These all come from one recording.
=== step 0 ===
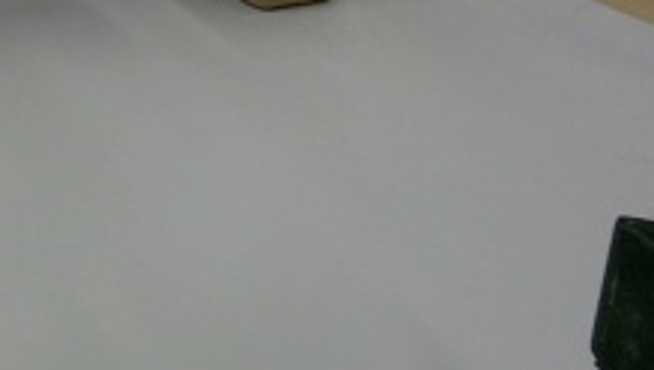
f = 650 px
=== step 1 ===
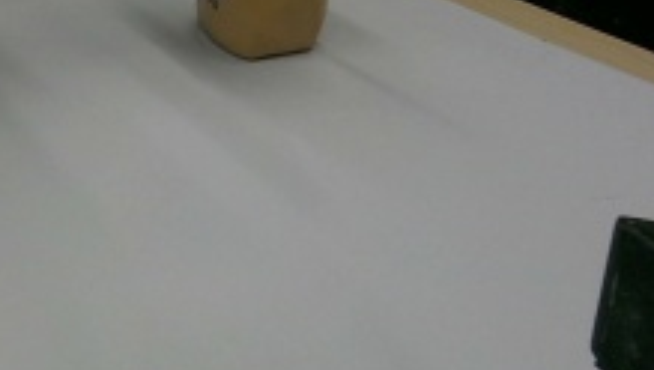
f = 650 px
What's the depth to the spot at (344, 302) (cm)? 23.0 centimetres
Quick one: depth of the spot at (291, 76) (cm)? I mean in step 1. 36.3 centimetres
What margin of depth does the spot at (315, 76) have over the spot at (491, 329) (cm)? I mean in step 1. 13.6 centimetres
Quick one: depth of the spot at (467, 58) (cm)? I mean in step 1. 40.5 centimetres
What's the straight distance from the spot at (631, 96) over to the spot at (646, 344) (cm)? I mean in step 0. 26.2 centimetres
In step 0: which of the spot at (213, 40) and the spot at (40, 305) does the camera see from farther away the spot at (213, 40)
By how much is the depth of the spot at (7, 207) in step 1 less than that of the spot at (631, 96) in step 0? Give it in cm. 8.1 centimetres
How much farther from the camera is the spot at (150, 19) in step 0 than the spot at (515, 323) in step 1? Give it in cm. 9.9 centimetres
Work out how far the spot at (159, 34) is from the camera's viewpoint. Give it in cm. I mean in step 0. 32.3 centimetres
